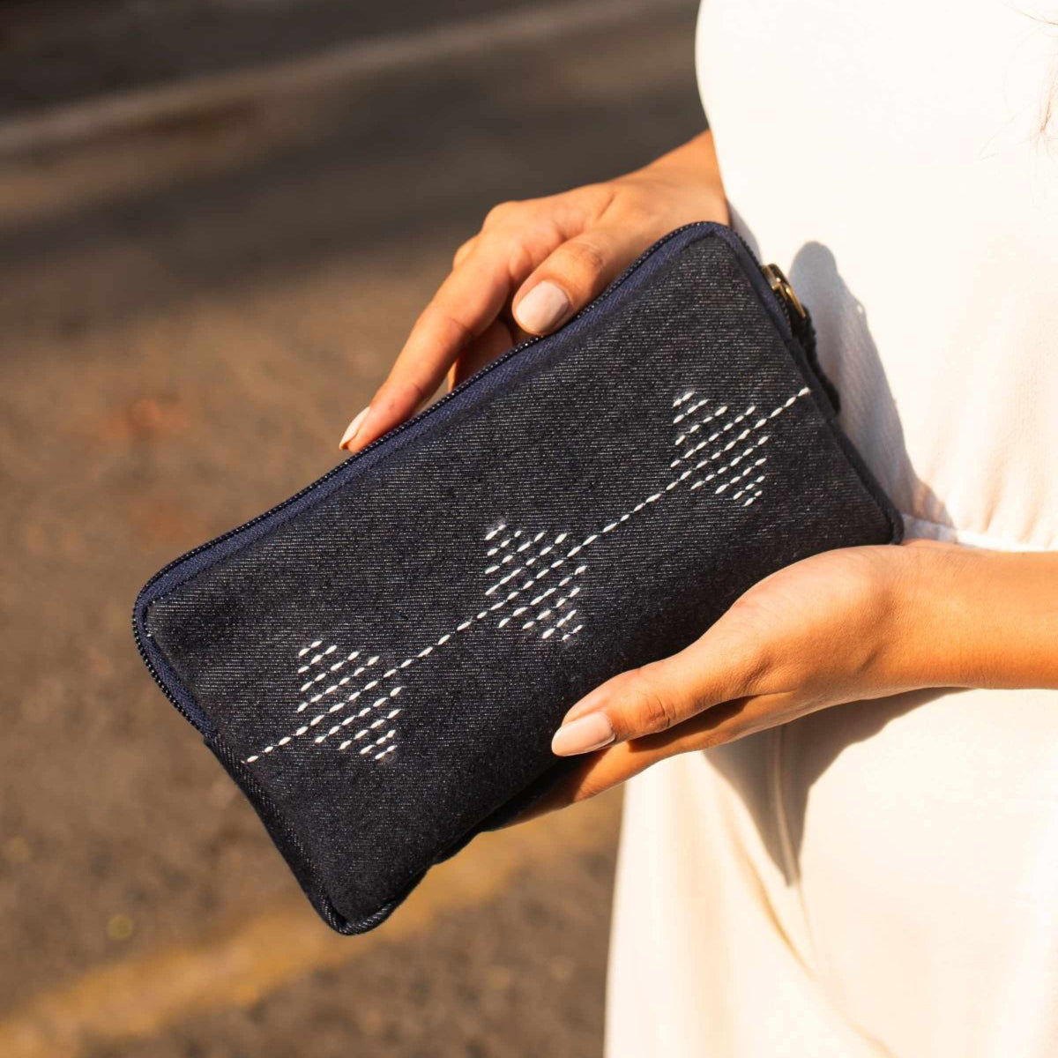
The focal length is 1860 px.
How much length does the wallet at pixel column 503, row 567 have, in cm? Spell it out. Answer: Nineteen centimetres.
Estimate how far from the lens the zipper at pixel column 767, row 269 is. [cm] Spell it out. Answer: Forty-nine centimetres.
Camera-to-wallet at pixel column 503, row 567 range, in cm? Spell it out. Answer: Forty-eight centimetres.
